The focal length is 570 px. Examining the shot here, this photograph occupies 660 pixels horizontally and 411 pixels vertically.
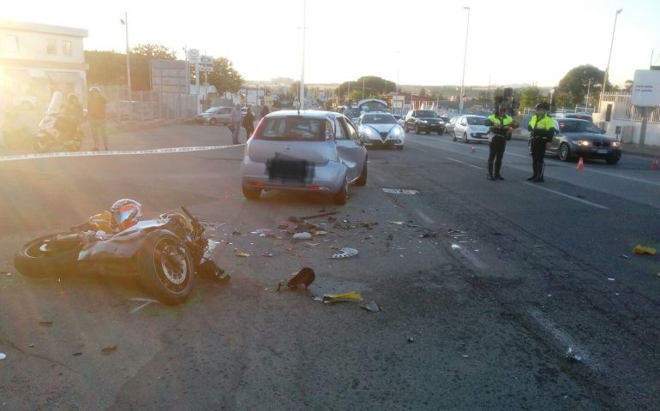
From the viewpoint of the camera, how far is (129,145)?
2155 cm

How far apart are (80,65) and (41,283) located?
54.2 meters

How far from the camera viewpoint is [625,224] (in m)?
9.19

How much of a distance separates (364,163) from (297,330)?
7964 mm

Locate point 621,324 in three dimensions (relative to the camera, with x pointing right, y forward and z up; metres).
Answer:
(2.47, 4.82, -1.00)

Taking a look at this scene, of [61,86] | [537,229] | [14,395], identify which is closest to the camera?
[14,395]

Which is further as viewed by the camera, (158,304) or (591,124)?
(591,124)

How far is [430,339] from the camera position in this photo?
14.4ft

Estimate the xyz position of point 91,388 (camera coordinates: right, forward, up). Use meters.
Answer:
(-1.46, 3.48, -1.12)

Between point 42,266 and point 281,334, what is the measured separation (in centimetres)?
237

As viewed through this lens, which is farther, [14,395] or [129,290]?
[129,290]

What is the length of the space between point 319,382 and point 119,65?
8238 cm

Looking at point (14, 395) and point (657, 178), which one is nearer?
point (14, 395)

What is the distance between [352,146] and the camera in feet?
36.0

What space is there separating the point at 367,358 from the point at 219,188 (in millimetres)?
8010

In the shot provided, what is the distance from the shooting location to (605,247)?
7609 mm

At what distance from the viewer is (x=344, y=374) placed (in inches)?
149

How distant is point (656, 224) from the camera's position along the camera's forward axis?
30.5 feet

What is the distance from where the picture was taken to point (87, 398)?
132 inches

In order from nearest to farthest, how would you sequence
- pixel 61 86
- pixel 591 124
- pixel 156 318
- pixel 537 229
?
pixel 156 318 → pixel 537 229 → pixel 591 124 → pixel 61 86

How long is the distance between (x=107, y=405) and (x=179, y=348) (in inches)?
32.4

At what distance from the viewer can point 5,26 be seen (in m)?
47.1

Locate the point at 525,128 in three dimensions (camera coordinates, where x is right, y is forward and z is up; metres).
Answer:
(17.62, 51.25, 6.90)
